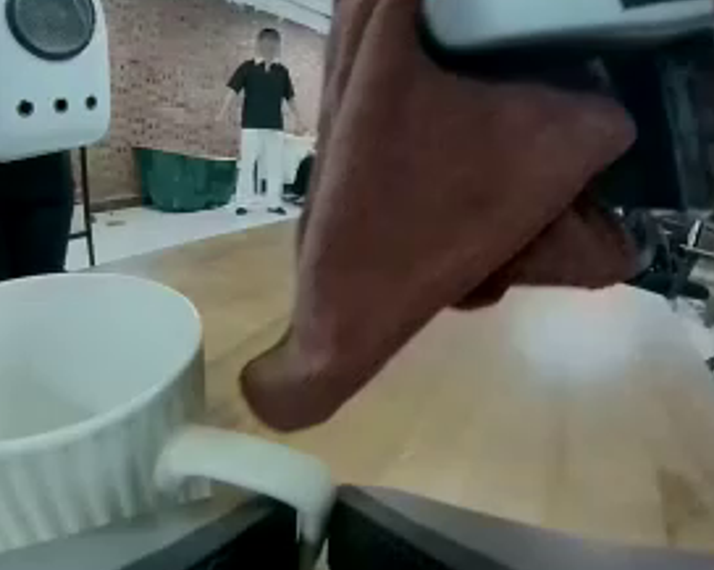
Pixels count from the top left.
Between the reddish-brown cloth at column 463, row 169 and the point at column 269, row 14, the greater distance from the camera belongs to the point at column 269, row 14.
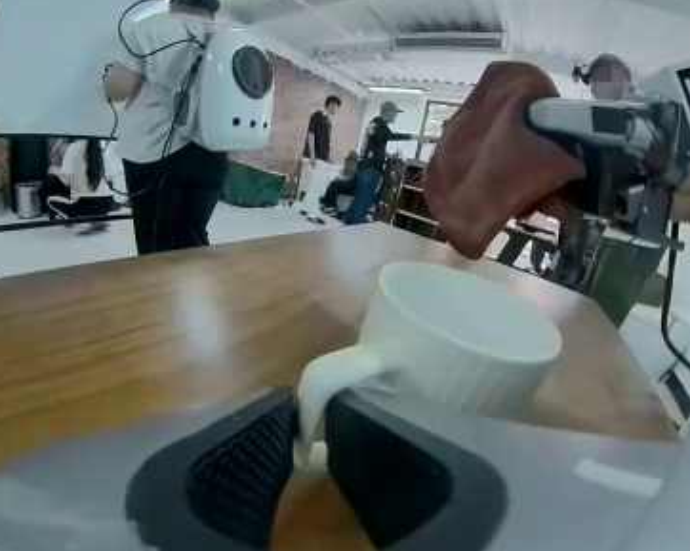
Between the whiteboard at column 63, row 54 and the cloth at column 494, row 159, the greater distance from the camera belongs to the whiteboard.
